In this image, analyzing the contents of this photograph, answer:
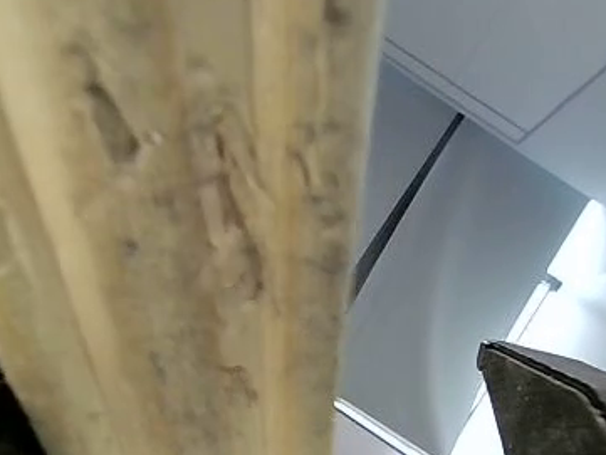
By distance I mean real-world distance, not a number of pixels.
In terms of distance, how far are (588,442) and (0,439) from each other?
7.6 cm

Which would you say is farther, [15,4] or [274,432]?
[274,432]

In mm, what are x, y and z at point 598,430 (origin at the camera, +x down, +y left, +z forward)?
(25, -37, 60)

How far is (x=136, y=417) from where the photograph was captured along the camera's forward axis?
6.5 centimetres

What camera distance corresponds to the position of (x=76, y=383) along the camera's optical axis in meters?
0.06

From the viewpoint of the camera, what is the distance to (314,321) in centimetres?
6.2

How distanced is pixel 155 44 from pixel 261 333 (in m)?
0.03

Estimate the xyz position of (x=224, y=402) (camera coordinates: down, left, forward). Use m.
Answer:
(0.023, 0.011, 0.065)

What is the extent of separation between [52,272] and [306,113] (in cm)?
3.3

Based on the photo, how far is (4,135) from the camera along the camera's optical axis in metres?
0.05

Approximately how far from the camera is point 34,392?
0.207 ft

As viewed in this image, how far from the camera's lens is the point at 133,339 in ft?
0.20

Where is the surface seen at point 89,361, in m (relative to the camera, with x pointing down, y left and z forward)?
(0.017, 0.027, 0.062)

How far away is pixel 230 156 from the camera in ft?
0.18

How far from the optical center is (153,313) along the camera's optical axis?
0.197 feet

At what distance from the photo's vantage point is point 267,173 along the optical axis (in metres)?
0.06

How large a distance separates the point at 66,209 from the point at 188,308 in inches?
0.67

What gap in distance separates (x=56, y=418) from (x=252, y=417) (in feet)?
0.09
